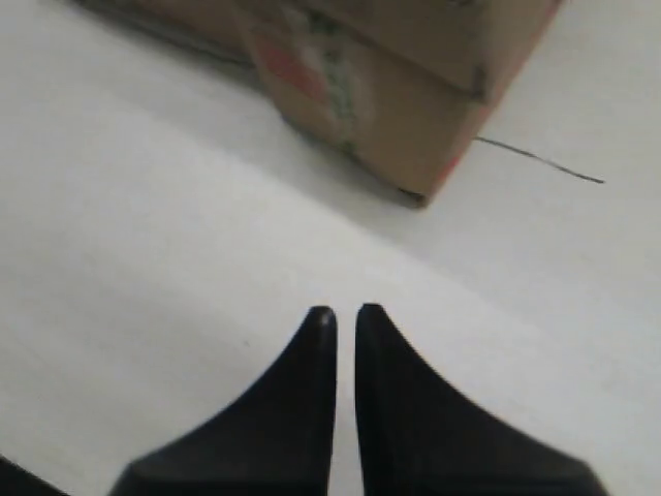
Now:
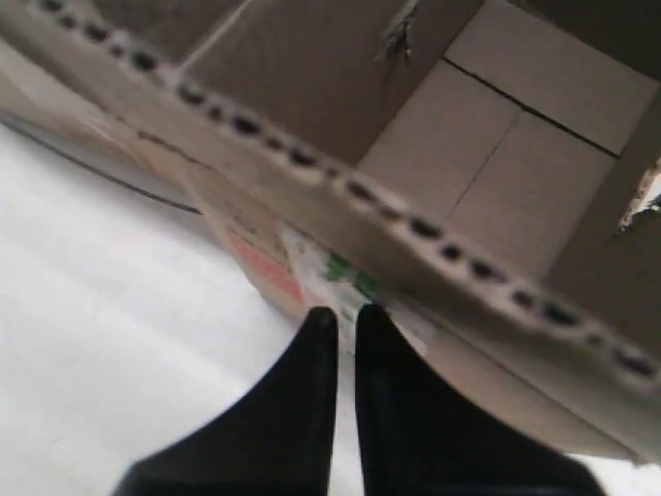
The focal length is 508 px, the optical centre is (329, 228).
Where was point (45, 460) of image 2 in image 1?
[137, 224]
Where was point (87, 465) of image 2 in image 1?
[165, 227]
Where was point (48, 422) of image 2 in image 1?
[136, 200]
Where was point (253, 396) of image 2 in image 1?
on the gripper
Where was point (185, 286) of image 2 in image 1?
[224, 112]
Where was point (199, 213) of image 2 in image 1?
[232, 58]
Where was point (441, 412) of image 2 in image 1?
on the gripper
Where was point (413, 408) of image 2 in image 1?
on the gripper
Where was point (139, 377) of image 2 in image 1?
[197, 173]
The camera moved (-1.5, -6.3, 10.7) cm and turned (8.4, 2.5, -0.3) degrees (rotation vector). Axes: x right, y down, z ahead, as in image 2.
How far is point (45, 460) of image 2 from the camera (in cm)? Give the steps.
In image 1: (137, 224)
Lens distortion: small
With the camera's turn undone = (137, 224) rotated by (-8.4, -2.5, 0.3) degrees = (109, 298)
Disparity in y = 298 - 460 = -162 px
Pixels from centre = 298 - 228 = 70 px
Depth = (focal length * move down - pixels from centre * move ahead) / disparity = (508 * (-6.3) - 70 * 10.7) / (-162) = (-3200.4 - 749) / (-162) = -3949.4 / (-162) = 24.4 cm
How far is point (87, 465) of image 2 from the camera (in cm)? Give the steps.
In image 1: (165, 227)
Lens distortion: small
With the camera's turn undone = (165, 227) rotated by (-8.4, -2.5, 0.3) degrees = (138, 302)
Disparity in y = 302 - 465 = -163 px
Pixels from centre = 302 - 228 = 74 px
Depth = (focal length * move down - pixels from centre * move ahead) / disparity = (508 * (-6.3) - 74 * 10.7) / (-163) = (-3200.4 - 791.8) / (-163) = -3992.2 / (-163) = 24.5 cm
